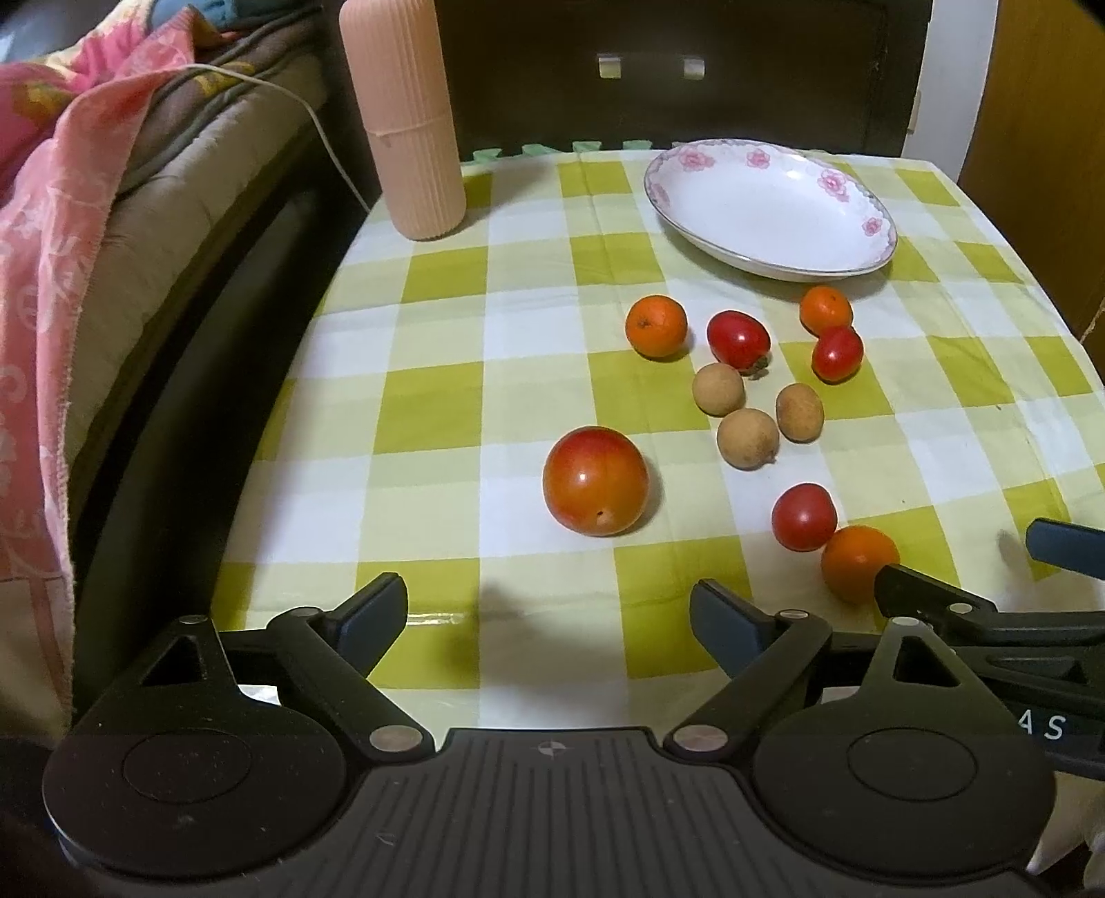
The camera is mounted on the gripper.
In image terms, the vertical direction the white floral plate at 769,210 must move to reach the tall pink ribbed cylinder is up.
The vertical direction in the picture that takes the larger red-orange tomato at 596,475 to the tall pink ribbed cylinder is up.
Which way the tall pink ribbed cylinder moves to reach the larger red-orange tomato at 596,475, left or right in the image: right.
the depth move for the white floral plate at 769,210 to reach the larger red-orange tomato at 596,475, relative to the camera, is closer
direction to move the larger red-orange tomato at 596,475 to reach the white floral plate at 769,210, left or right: right
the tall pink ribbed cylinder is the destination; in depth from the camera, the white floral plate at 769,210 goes closer
